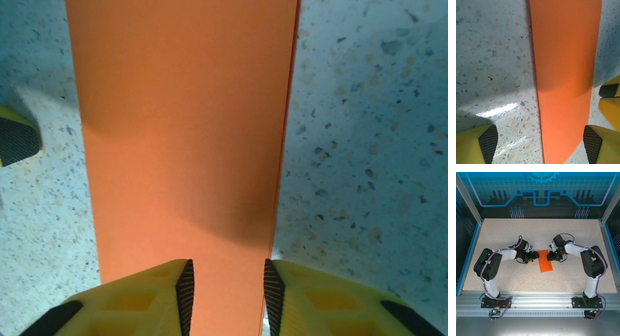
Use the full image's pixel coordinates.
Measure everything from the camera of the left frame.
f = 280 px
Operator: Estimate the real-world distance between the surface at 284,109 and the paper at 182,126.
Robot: approx. 3.9 centimeters
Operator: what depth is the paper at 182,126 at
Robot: approx. 10.3 centimeters
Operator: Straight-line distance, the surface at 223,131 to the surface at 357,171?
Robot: approx. 4.5 centimeters
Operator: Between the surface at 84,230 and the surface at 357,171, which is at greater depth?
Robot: the surface at 84,230
